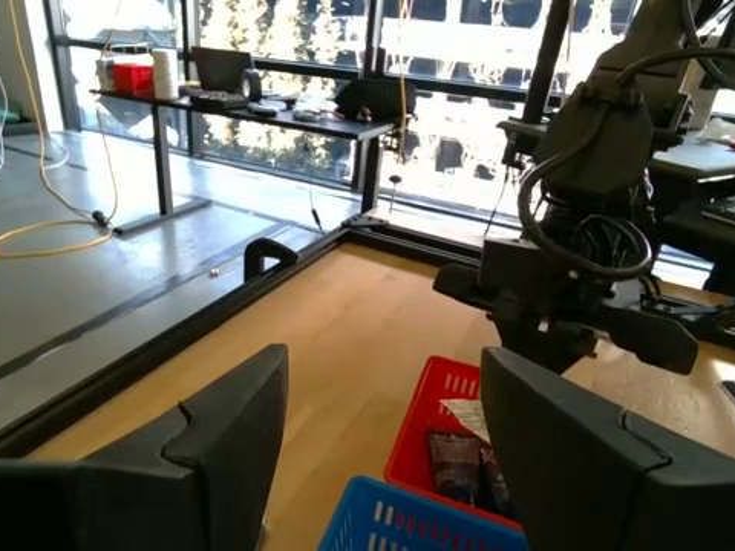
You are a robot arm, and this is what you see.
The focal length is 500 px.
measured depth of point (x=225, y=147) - 3.82 m
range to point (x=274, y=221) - 3.25 m
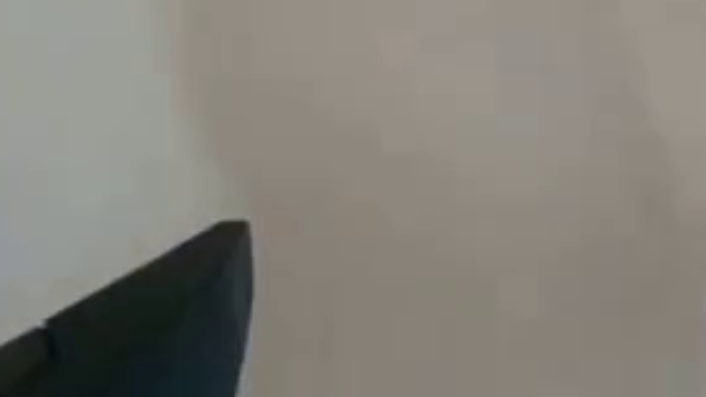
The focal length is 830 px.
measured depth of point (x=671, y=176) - 0.17 m
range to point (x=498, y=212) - 0.18 m
